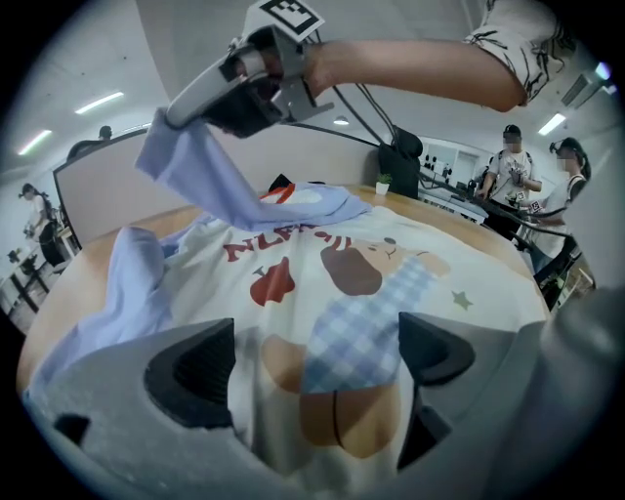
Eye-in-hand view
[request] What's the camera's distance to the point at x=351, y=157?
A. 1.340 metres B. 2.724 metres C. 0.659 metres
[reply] C
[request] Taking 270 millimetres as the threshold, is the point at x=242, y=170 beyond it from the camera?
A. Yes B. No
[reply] A
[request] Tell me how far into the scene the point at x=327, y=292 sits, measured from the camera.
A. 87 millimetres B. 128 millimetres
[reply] B
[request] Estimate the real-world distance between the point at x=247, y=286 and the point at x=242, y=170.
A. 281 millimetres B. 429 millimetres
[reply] B
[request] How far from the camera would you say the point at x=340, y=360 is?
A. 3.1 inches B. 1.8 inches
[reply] A
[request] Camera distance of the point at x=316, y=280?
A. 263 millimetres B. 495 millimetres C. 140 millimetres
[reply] C
